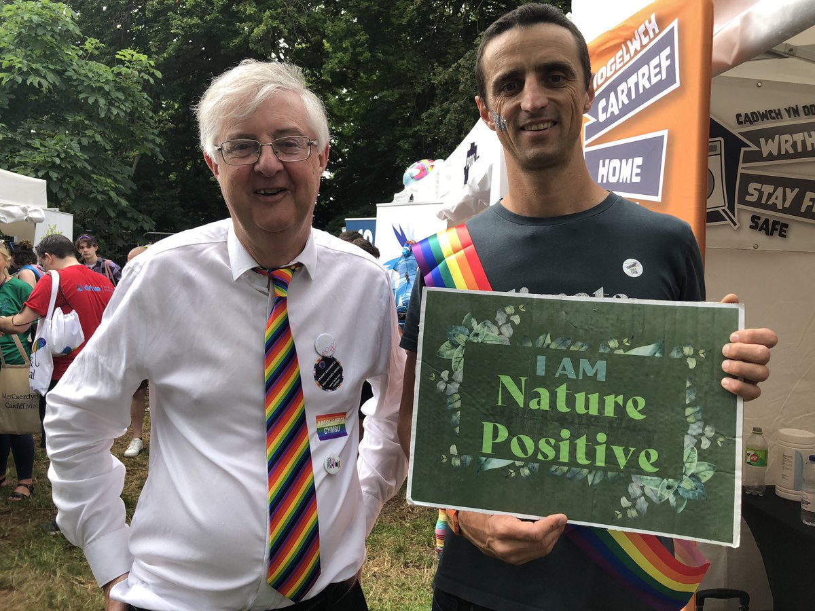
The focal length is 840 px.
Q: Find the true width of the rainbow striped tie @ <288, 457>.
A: To fit around the rainbow striped tie @ <288, 457>, the fingers should spread 0.07 meters.
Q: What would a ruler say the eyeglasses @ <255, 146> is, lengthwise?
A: The longest measurement of the eyeglasses @ <255, 146> is around 0.16 meters.
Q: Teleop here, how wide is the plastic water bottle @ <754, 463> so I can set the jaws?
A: The plastic water bottle @ <754, 463> is approximately 0.06 meters in width.
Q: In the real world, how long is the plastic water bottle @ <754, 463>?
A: End to end, the plastic water bottle @ <754, 463> spans about 0.19 meters.
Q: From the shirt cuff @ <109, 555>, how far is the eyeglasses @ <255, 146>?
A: The segment joining the shirt cuff @ <109, 555> and the eyeglasses @ <255, 146> has a length of 0.70 meters.
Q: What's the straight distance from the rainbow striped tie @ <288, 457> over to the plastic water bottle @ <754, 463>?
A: Between the rainbow striped tie @ <288, 457> and the plastic water bottle @ <754, 463>, the distance is 1.53 meters.
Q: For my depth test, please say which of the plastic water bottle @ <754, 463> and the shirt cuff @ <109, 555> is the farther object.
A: Of the plastic water bottle @ <754, 463> and the shirt cuff @ <109, 555>, the more remote from the camera is the plastic water bottle.
